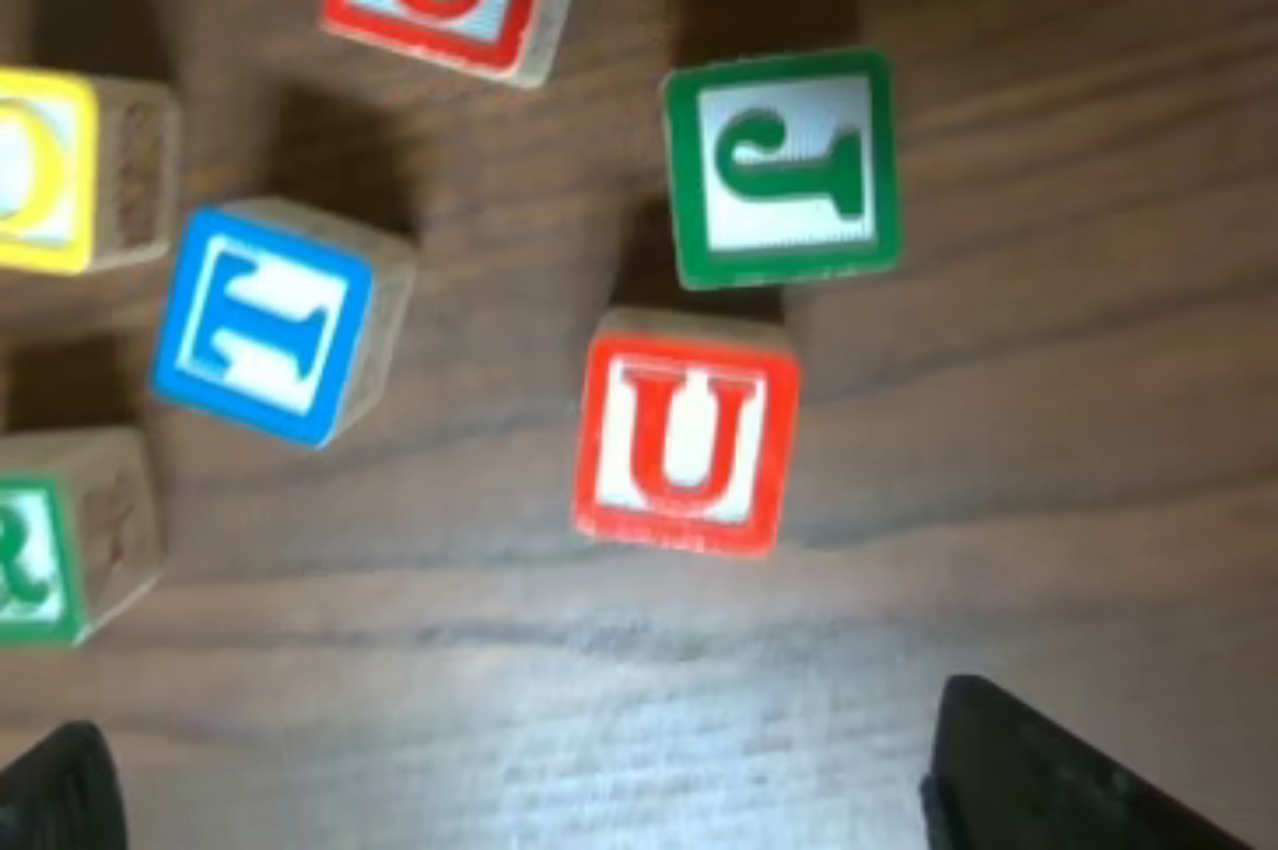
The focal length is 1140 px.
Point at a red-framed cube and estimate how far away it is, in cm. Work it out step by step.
Position in the image: (695, 379)
Edges: (581, 420), (789, 445)
Apparent size = √((789 − 581)² + (445 − 420)²) = 209 px
Real size ≈ 3.0 cm
Distance from the camera = focal length × real size ÷ apparent size = 1140 × 3.0 ÷ 209 = 16.4 cm
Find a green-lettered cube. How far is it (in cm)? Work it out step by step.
Position in the image: (779, 120)
Edges: (669, 180), (896, 158)
Apparent size = √((896 − 669)² + (180 − 158)²) = 228 px
Real size ≈ 3.0 cm
Distance from the camera = focal length × real size ÷ apparent size = 1140 × 3.0 ÷ 228 = 15.0 cm
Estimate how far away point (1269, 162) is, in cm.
17.0
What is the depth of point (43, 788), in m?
0.08
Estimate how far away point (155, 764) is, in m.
0.23
